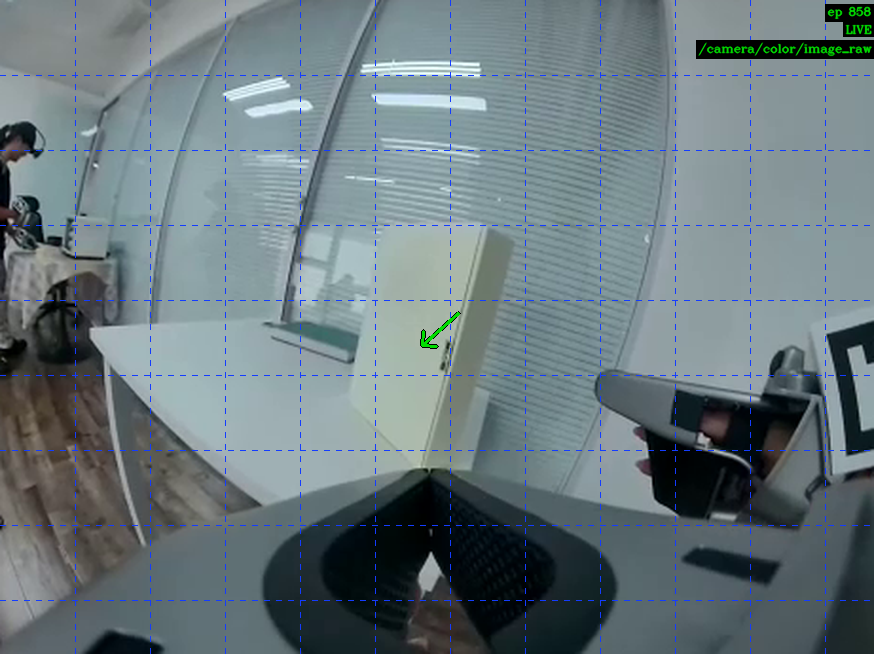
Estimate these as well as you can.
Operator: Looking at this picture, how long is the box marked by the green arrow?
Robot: 30.5 cm
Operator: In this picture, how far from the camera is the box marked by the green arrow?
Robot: 36.0 cm
